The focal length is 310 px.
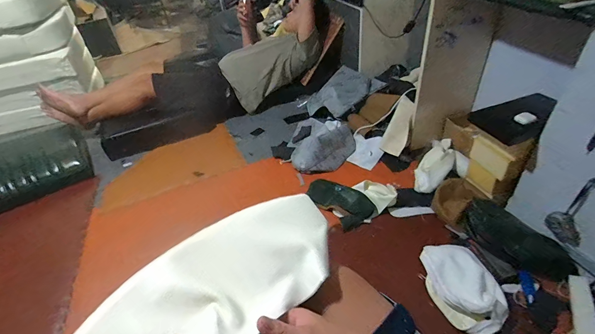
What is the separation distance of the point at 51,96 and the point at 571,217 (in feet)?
6.87

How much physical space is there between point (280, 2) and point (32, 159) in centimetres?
180.2

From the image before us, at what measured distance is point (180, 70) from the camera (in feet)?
5.08

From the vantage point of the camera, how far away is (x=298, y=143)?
56.20 inches

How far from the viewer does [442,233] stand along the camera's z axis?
106.0cm

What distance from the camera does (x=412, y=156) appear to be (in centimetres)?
133.9

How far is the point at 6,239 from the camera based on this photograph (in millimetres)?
1225

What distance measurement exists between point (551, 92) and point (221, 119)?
1.41 metres

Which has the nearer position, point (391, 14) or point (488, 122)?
point (488, 122)

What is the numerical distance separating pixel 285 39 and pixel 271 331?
147.3cm

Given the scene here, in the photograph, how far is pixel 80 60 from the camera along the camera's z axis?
1911 millimetres

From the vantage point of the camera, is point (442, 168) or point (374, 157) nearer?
point (442, 168)

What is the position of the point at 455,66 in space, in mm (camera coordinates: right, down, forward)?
(603, -386, 1181)

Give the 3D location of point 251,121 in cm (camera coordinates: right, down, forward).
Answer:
(-24.6, -24.5, 164.7)

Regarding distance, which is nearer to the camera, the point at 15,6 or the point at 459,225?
the point at 459,225

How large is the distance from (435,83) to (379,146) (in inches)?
13.55

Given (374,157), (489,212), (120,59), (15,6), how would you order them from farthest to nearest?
(120,59) → (15,6) → (374,157) → (489,212)

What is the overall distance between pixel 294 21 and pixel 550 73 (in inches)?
45.52

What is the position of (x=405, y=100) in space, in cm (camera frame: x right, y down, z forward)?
(47.4, -29.1, 136.0)

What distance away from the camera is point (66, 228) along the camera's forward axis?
132.2 cm

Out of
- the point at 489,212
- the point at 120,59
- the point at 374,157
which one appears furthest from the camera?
the point at 120,59

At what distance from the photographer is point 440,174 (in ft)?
4.00

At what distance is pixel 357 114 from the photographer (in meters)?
1.54
